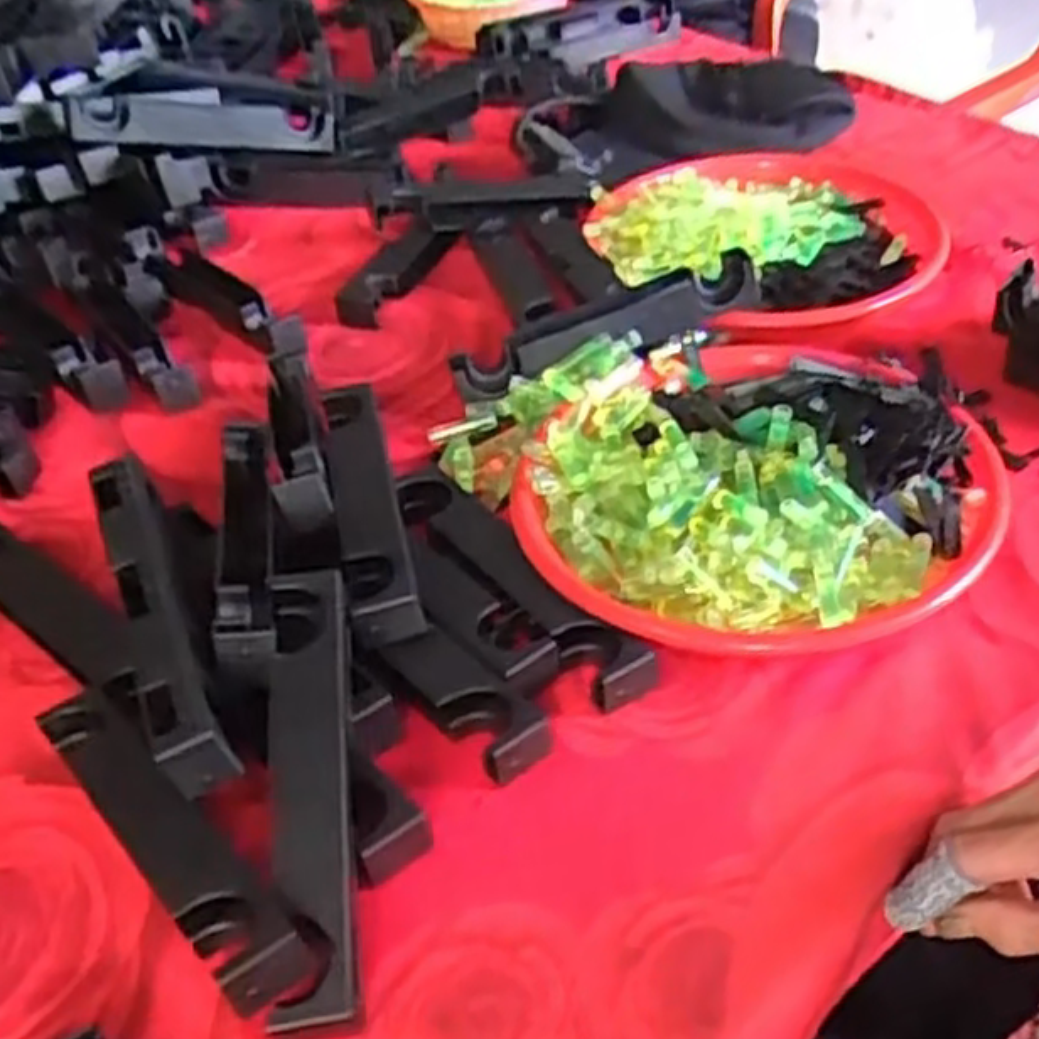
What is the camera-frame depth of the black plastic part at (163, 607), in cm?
50.9
